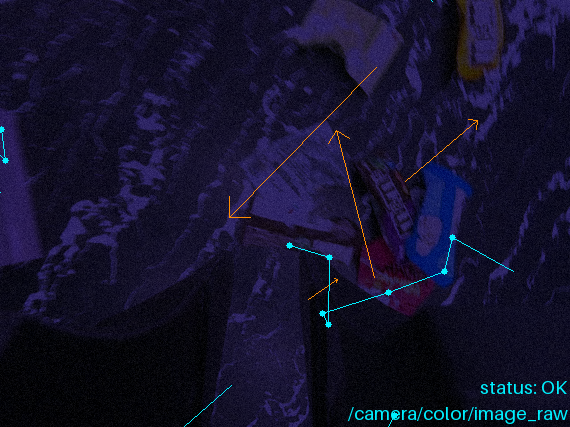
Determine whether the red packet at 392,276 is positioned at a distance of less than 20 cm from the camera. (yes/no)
No

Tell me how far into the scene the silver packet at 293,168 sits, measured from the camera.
34.4 cm

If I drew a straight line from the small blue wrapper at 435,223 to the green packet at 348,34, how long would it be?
21.2 cm

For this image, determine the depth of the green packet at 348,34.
36.0 cm

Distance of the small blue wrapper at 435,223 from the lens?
33.4 cm

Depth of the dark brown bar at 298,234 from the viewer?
34.9 cm

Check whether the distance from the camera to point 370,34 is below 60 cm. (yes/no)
Yes

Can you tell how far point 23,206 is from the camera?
35.1 cm

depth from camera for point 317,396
10.1 cm

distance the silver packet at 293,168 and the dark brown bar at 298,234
6.5 cm

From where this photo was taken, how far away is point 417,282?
36.9 cm

